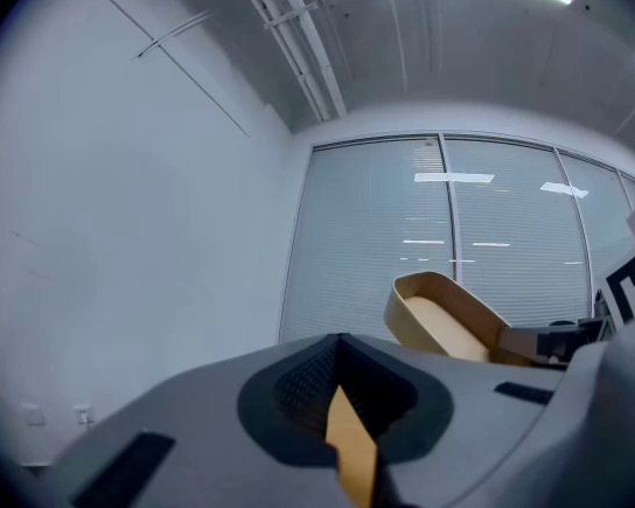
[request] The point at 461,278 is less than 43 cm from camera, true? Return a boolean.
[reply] False
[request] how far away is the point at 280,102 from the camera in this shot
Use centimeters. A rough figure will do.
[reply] About 125 cm from the camera.
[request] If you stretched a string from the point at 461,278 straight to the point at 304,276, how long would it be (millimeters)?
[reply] That's roughly 920 mm.
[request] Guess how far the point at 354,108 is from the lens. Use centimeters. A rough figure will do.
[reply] Maybe 129 cm.
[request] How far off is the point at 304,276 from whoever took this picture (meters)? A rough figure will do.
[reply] It's roughly 1.11 m from the lens.
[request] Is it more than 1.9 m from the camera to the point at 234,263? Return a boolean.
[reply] False
